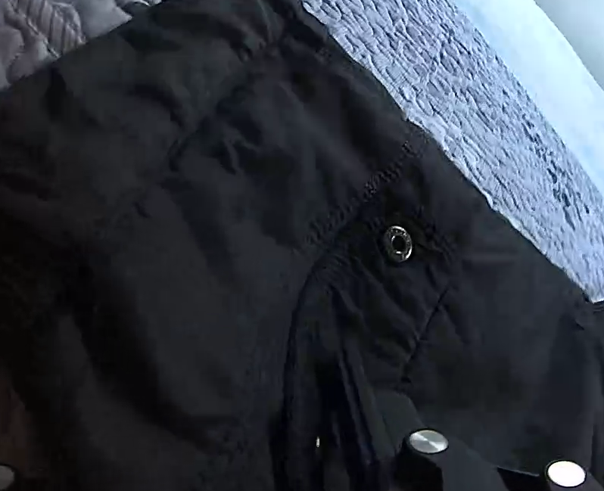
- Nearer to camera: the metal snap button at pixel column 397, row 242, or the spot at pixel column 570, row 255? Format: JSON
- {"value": "metal snap button at pixel column 397, row 242"}
